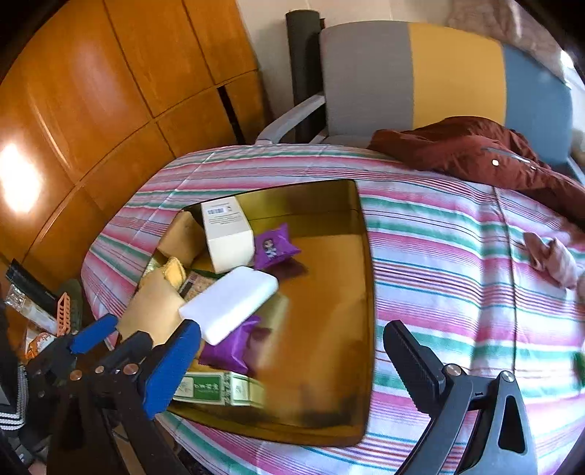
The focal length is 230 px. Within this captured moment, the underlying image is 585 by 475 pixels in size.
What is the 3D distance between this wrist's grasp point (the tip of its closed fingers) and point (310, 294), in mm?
112

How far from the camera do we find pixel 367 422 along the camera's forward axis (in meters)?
0.106

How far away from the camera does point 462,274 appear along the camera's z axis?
20.1 cm

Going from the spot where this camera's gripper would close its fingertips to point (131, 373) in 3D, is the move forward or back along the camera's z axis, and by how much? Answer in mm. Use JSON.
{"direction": "back", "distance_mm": 69}

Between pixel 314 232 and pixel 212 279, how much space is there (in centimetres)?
14.1

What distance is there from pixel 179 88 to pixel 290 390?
1.081 metres

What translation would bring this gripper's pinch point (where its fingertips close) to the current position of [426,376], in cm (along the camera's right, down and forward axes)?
(4.9, 0.8, -6.5)

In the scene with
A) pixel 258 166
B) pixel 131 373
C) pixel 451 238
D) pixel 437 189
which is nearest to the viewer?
pixel 131 373

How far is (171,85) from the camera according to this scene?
629 millimetres

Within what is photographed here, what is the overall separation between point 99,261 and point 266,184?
457 mm

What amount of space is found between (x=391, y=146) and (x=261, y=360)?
15.24 inches

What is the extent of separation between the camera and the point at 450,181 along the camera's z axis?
0.916 feet

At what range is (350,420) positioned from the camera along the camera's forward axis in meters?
0.151

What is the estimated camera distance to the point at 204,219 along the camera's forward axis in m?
0.255

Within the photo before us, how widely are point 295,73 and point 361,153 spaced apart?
776mm

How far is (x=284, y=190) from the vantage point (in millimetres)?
288

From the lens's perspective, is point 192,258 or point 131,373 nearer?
point 131,373

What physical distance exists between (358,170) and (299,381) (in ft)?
1.078

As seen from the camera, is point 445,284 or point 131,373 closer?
point 131,373

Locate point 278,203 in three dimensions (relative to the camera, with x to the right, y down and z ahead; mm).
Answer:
(-19, -73, 306)

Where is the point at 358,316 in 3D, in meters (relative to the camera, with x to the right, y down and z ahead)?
(0.066, 0.060, 0.210)

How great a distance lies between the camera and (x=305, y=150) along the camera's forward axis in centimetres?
43.7

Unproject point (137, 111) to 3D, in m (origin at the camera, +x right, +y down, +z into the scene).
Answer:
(-0.580, -0.544, 0.561)

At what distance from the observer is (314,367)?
0.191m

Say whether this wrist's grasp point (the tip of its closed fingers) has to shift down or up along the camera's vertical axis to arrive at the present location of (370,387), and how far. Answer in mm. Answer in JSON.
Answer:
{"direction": "down", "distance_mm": 48}

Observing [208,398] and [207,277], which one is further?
[207,277]

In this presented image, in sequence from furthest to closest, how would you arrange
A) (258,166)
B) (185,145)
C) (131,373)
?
(185,145) > (258,166) > (131,373)
